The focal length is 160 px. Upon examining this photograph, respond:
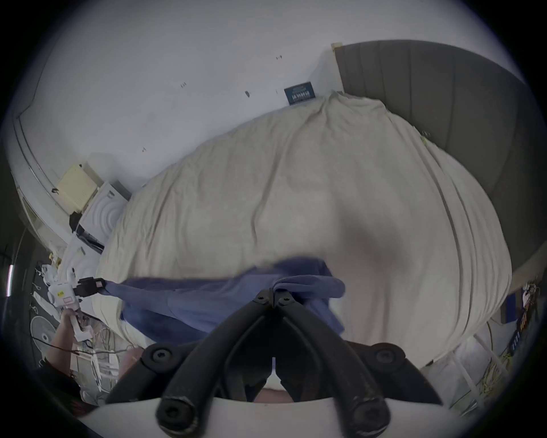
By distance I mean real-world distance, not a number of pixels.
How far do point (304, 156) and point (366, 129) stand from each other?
0.22m

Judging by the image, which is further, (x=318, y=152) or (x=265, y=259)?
(x=318, y=152)

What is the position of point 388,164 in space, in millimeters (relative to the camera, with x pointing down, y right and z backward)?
(-122, 257, -289)

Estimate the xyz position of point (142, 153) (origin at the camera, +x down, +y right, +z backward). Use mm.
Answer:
(-567, -1138, -1027)

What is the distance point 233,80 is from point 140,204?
997 millimetres

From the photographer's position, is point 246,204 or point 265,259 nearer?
point 265,259

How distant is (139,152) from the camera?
1014mm

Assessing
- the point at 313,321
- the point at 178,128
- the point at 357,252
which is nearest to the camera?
the point at 313,321

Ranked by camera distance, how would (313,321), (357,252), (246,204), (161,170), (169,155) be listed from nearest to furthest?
(313,321) < (357,252) < (246,204) < (169,155) < (161,170)

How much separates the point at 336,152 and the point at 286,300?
397 mm

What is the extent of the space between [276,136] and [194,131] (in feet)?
2.54

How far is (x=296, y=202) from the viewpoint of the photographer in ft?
1.12

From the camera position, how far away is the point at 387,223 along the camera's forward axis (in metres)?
0.23

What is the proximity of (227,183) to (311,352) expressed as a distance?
50.5 cm

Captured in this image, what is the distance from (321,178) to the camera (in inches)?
13.75

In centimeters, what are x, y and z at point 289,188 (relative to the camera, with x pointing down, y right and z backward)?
(-7.2, 3.6, -36.8)

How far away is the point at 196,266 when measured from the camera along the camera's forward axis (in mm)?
348

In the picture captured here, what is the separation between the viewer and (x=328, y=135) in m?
0.43

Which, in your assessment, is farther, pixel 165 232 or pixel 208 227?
pixel 165 232

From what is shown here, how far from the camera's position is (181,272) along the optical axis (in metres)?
0.35

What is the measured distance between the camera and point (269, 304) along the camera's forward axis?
0.287 ft

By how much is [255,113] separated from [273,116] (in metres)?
0.23

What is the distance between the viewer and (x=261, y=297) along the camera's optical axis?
0.10m
